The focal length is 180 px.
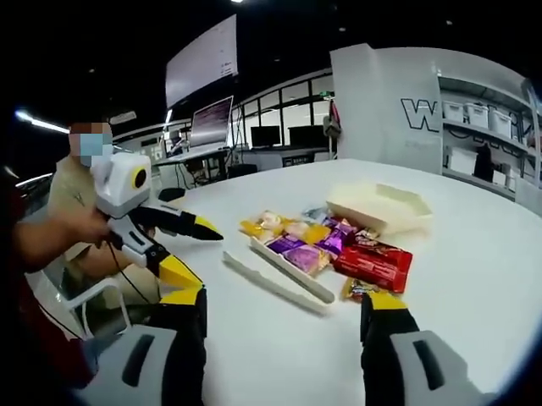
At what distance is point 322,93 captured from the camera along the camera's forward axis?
10.146 ft

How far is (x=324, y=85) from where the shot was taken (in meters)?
2.948

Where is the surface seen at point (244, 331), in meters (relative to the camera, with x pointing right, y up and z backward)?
(-0.031, -0.099, -0.122)

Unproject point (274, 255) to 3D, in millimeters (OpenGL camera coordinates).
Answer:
(-8, -49, -202)

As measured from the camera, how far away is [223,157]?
867 mm

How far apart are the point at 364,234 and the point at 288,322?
0.162 m

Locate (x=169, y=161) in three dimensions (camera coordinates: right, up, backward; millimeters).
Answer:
(-447, 205, -592)

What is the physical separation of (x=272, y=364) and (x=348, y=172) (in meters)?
0.729

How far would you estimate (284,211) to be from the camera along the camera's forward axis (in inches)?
13.86

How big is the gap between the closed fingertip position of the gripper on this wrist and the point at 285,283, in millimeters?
52

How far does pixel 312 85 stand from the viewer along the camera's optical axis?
10.335 feet

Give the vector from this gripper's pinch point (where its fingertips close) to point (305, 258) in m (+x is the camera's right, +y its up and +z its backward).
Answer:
(0.014, 0.005, -0.063)

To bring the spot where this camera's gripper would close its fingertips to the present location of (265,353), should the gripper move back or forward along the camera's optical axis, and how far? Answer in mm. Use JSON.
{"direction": "back", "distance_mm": 25}

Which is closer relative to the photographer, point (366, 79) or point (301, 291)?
point (301, 291)

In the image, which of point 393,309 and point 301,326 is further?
point 301,326

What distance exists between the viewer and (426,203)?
0.259 meters

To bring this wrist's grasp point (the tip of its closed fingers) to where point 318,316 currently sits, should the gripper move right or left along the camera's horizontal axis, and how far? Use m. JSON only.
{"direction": "right", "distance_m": 0.021}

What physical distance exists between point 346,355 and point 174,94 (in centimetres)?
116.5

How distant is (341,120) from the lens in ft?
7.926

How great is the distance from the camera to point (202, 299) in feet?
0.315

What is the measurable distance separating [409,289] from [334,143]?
2.865m

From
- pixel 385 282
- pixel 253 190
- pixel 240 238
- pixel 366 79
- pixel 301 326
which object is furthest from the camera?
pixel 366 79

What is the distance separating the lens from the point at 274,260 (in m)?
0.202

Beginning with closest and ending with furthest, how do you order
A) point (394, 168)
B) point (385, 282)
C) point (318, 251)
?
1. point (385, 282)
2. point (318, 251)
3. point (394, 168)

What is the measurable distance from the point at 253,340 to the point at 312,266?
9.8 cm

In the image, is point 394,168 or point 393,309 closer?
point 393,309

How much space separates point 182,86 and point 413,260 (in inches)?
43.31
